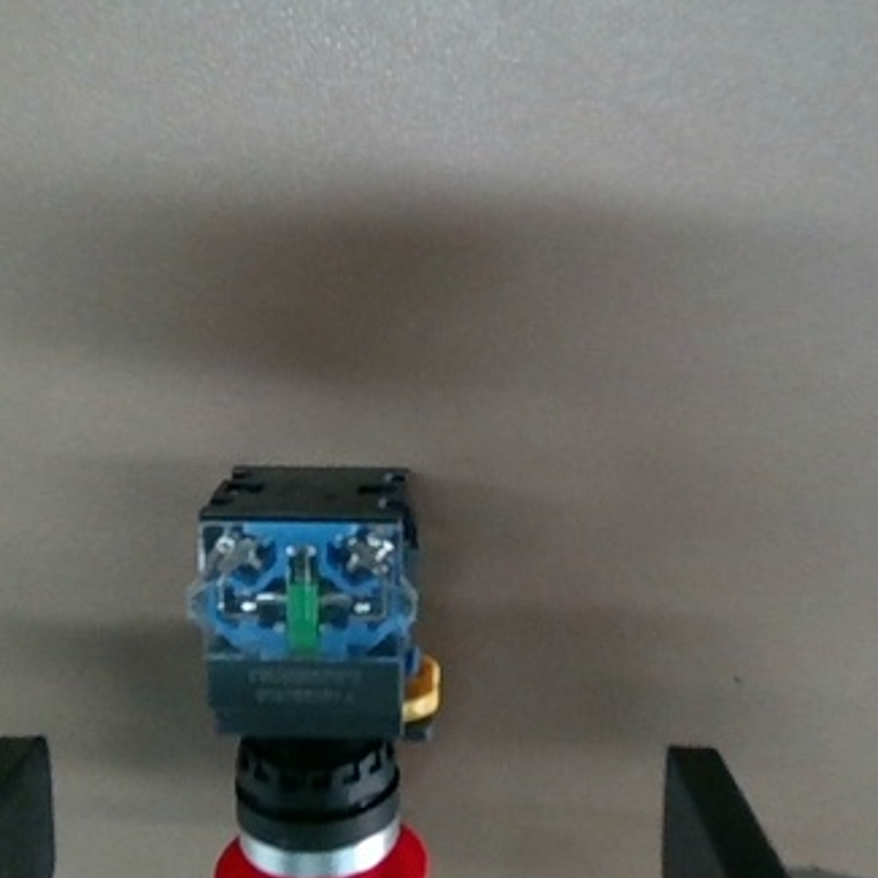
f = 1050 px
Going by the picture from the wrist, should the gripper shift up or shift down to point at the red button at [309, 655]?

up

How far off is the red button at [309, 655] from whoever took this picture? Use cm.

16.6

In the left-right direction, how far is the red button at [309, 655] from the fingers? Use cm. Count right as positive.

-0.9

